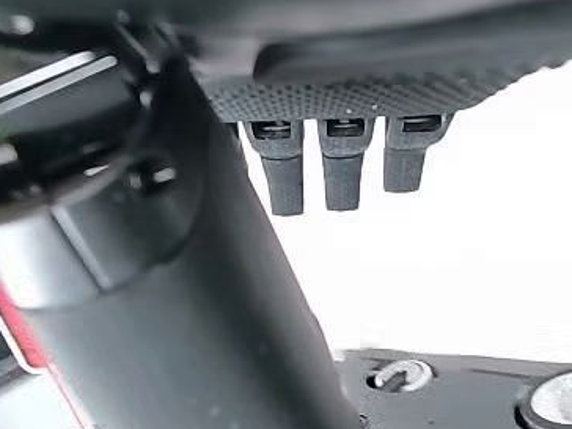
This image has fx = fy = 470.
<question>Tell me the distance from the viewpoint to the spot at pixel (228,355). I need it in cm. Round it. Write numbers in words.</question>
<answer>seven centimetres</answer>
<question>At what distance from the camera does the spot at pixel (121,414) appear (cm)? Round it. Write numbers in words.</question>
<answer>seven centimetres</answer>
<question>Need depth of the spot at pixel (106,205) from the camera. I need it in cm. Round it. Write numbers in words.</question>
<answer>six centimetres</answer>
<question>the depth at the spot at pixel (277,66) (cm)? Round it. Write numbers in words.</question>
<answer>six centimetres</answer>
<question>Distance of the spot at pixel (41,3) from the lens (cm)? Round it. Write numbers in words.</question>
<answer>five centimetres</answer>
